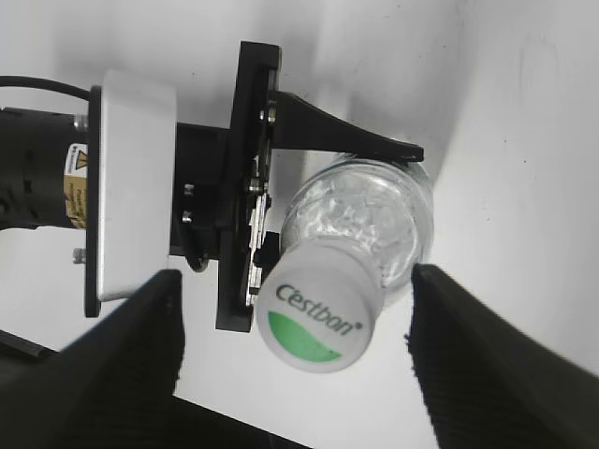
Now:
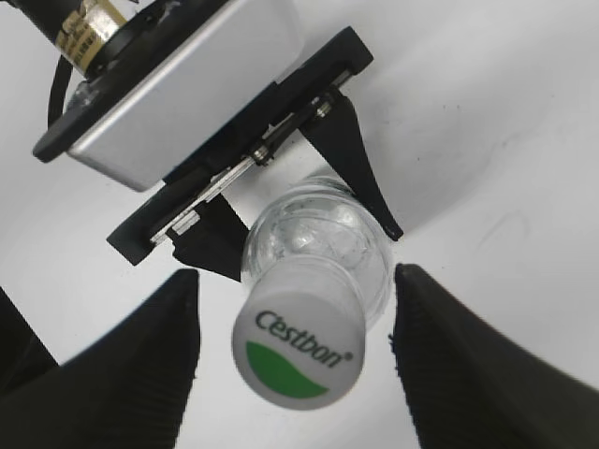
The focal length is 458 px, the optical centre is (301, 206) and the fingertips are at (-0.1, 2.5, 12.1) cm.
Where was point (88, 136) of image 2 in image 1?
[99, 275]
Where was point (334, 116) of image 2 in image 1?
[281, 113]
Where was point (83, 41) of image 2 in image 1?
[76, 196]
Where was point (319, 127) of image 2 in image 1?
[276, 132]
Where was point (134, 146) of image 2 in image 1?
[132, 259]
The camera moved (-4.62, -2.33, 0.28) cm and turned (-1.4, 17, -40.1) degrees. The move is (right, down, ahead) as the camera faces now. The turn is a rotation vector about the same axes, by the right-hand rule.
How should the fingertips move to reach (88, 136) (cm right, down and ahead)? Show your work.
Match in image 1: (99, 275)
Lens distortion: small
With the camera's turn undone = (99, 275) rotated by (1.4, -17, 40.1) degrees = (-75, 48)
Disparity in x = -75 - 88 = -163 px
Pixels from centre = -75 - 301 = -376 px
Depth = (focal length * move right - pixels from centre * move ahead) / disparity = (458 * (-4.62) - (-376) * 0.28) / (-163) = (-2115.96 - (-105.28)) / (-163) = -2010.68 / (-163) = 12.3 cm
Right of the camera = (x - centre x) * depth / focal length = (88 - 301) * 12.3 / 458 = -5.7 cm
Down from the camera = (y - centre y) * depth / focal length = (136 - 206) * 12.3 / 458 = -1.9 cm
Offset = (right, down, depth) - fingertips = (-5.7, -1.9, 12.3) - (-0.1, 2.5, 12.1) = (-5.6, -4.4, 0.2) cm
Between the fingers? no
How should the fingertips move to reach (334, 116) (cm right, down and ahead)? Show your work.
Match in image 1: (281, 113)
Lens distortion: small
With the camera's turn undone = (281, 113) rotated by (1.4, -17, 40.1) degrees = (223, 61)
Disparity in x = 223 - 334 = -111 px
Pixels from centre = 223 - 301 = -78 px
Depth = (focal length * move right - pixels from centre * move ahead) / disparity = (458 * (-4.62) - (-78) * 0.28) / (-111) = (-2115.96 - (-21.84)) / (-111) = -2094.12 / (-111) = 18.9 cm
Right of the camera = (x - centre x) * depth / focal length = (334 - 301) * 18.9 / 458 = 1.4 cm
Down from the camera = (y - centre y) * depth / focal length = (116 - 206) * 18.9 / 458 = -3.7 cm
Offset = (right, down, depth) - fingertips = (1.4, -3.7, 18.9) - (-0.1, 2.5, 12.1) = (1.5, -6.2, 6.8) cm
Between the fingers? no
